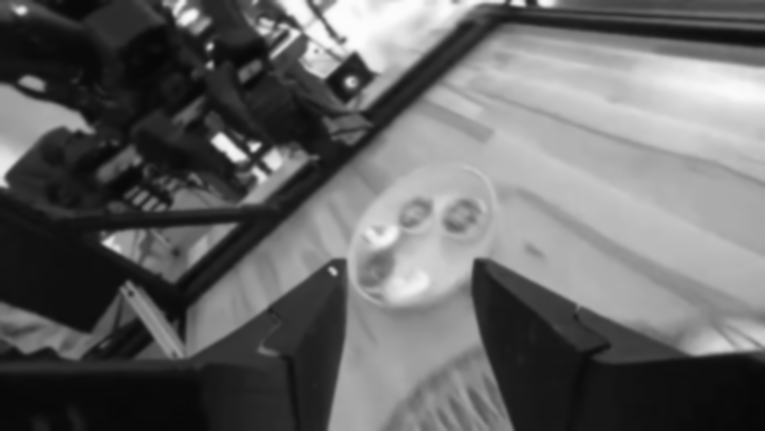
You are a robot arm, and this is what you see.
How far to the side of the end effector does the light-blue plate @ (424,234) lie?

Right 4.1 cm

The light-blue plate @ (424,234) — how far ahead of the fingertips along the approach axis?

About 31.3 cm

